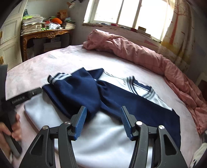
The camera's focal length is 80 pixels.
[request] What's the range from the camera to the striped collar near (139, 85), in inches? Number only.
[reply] 15.6
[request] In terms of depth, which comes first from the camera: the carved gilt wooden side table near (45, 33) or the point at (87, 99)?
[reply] point at (87, 99)
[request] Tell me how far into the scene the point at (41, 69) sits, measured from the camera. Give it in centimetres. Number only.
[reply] 27.7
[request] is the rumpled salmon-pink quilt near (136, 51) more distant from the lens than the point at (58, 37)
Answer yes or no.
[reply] No
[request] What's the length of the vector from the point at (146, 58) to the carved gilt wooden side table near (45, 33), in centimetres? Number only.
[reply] 128.2
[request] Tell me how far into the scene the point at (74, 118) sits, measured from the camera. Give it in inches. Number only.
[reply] 3.3
